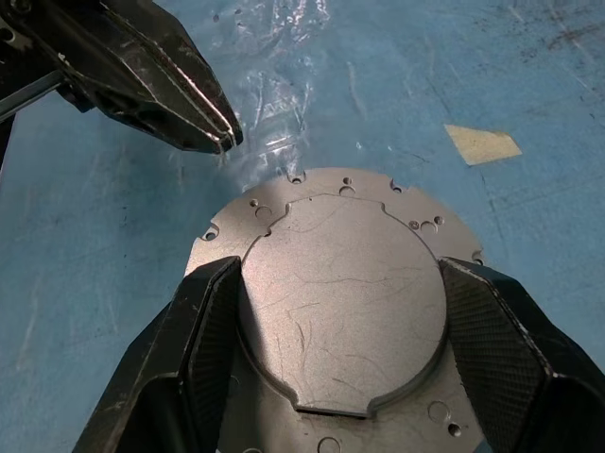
the depth at point (49, 424)? Tell me briefly.
It's roughly 0.155 m from the lens.
Could you check which is nearer to the camera, point (444, 101) or point (437, 431)? Tell me briefly.
Point (437, 431) sits closer.
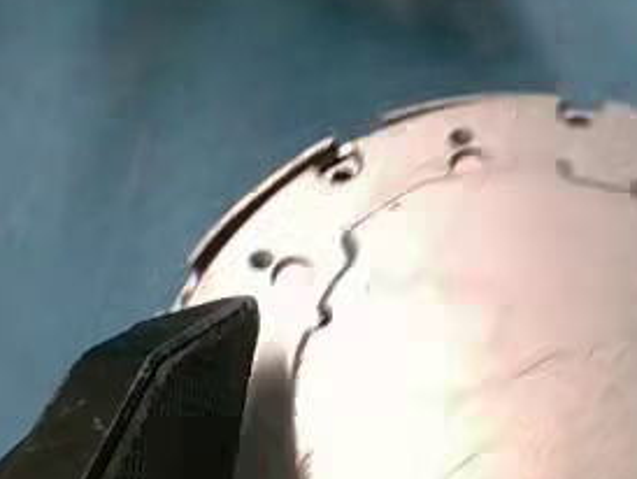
the depth at point (145, 217)? Tell me briefly.
It's roughly 0.191 m from the lens.
Could you check which is nearer to the camera, point (589, 359) or point (26, 24)? Tell me briefly.
Point (589, 359) sits closer.
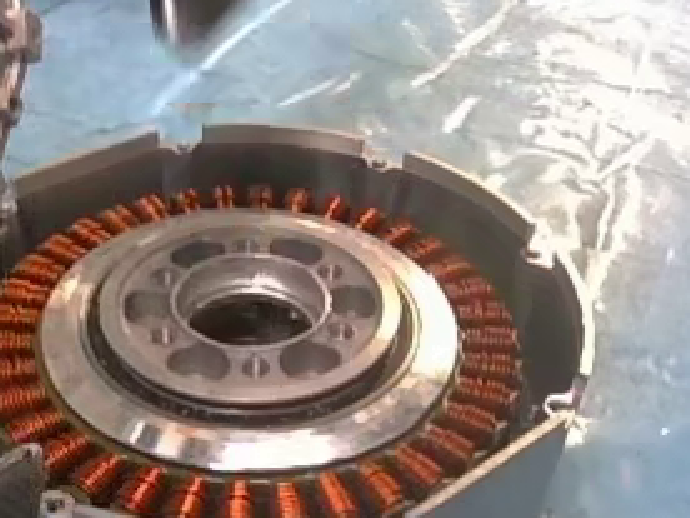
the depth at point (191, 379)? Tell me briefly.
It's roughly 0.131 m from the lens.
Could you check which is nearer to the camera, point (191, 26) or point (341, 221)? Tell me briefly.
Point (191, 26) sits closer.
